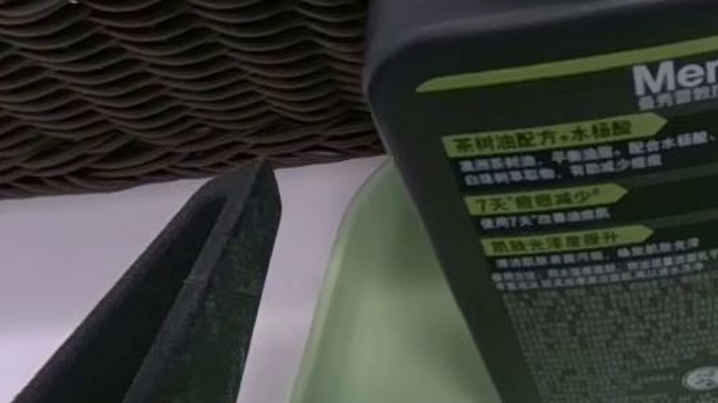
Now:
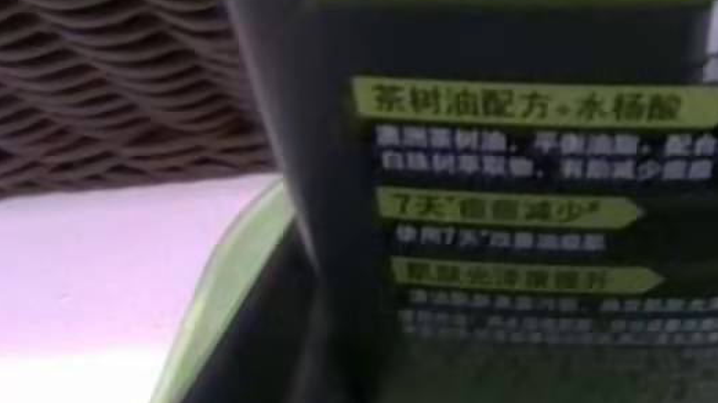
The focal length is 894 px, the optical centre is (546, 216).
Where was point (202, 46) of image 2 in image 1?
[336, 51]
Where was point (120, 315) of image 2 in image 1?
hidden
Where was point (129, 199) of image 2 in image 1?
hidden
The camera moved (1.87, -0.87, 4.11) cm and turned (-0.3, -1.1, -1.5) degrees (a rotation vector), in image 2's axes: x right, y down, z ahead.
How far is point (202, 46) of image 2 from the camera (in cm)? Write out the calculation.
In image 1: (336, 51)
Lens distortion: small
Corrected for the turn = (336, 51) rotated by (0.3, 1.1, 1.5) degrees = (358, 42)
Parallax in x = 358 − 202 = 156 px
Pixels from centre = 358 − 546 = -188 px
Depth = (focal length × move right − pixels from centre × move ahead) / parallax = (894 × 1.87 − (-188) × 4.11) / 156 = (1671.78 − (-772.68)) / 156 = 2444.46 / 156 = 15.7 cm
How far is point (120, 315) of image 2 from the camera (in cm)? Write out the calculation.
In image 1: hidden, so can't triangulate
Depth ≈ 18.3 cm
